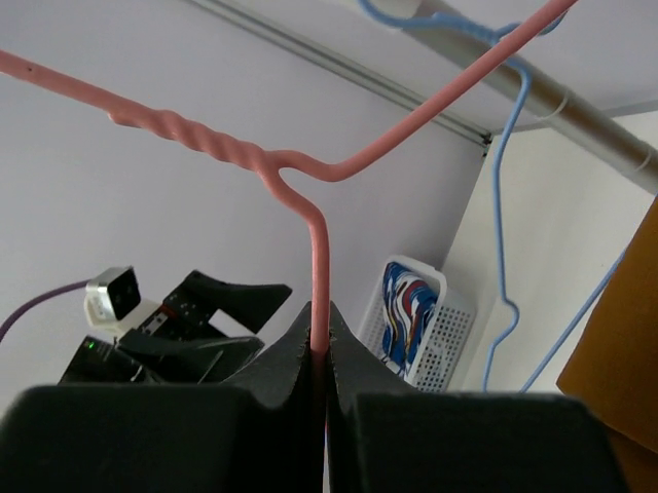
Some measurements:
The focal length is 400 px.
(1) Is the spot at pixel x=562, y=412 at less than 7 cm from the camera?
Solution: Yes
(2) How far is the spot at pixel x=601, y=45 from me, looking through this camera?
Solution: 0.48 m
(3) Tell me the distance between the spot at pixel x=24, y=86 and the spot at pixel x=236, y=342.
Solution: 0.67 m
